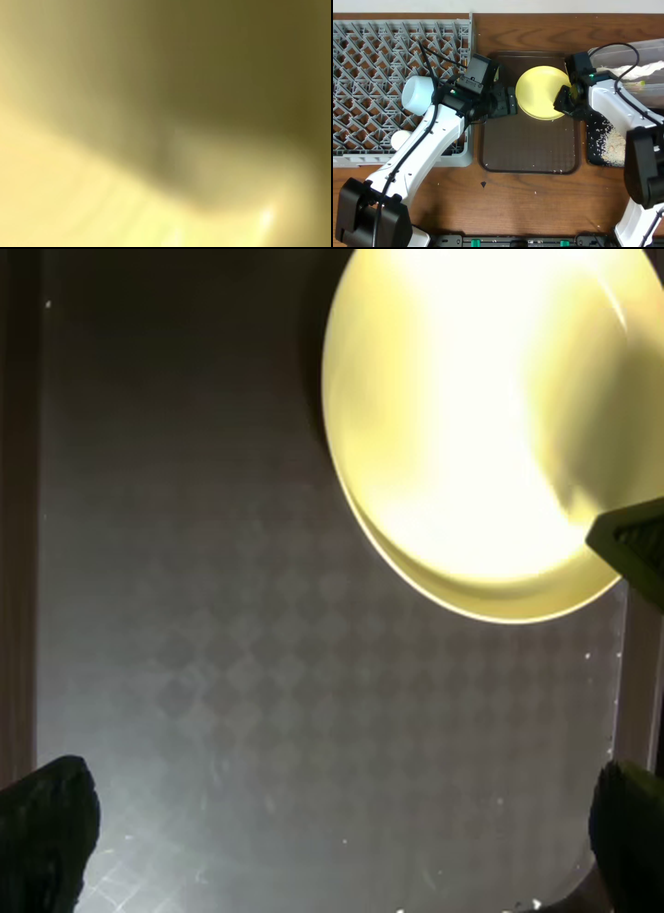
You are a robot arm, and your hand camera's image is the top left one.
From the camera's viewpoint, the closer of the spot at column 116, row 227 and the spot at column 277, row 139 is the spot at column 277, row 139.
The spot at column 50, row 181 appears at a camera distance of 0.120 m.
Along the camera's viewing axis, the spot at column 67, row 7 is 0.104 m out.
